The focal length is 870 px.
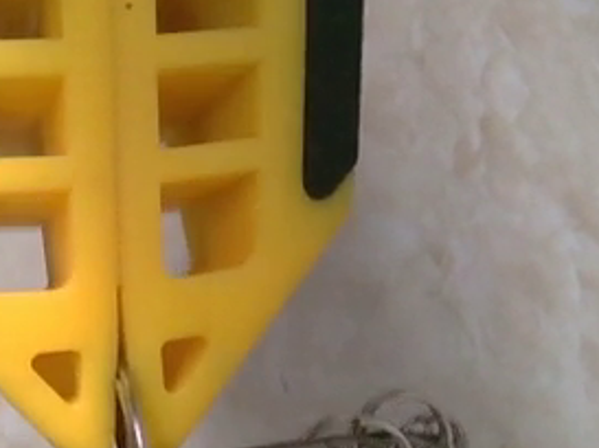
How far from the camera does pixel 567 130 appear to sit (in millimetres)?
513

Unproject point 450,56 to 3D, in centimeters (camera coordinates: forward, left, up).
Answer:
(50.9, -8.4, 9.6)

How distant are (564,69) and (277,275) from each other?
0.484 m

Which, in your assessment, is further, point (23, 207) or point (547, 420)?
point (547, 420)

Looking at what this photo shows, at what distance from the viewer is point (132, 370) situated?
87mm

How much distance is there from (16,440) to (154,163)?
27.1 cm

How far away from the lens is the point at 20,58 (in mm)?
75

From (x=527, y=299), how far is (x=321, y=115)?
37.6 centimetres

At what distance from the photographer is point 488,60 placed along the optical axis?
51.8cm

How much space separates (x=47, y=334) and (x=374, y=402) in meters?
0.315

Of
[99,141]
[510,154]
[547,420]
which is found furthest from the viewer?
[510,154]

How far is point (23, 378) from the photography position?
82 mm

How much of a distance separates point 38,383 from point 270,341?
301mm

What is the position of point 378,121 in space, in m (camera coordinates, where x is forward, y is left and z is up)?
(0.465, -0.040, 0.054)

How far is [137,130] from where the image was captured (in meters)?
0.081

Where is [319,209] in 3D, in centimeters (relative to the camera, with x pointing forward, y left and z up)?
(9.1, -0.2, 0.2)

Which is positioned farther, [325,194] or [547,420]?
[547,420]

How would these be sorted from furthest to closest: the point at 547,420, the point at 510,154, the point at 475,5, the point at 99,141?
1. the point at 475,5
2. the point at 510,154
3. the point at 547,420
4. the point at 99,141

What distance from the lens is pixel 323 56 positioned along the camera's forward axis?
0.087 meters

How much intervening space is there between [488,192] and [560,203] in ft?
0.138

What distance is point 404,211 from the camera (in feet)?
1.454

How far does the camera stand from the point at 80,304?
83 millimetres
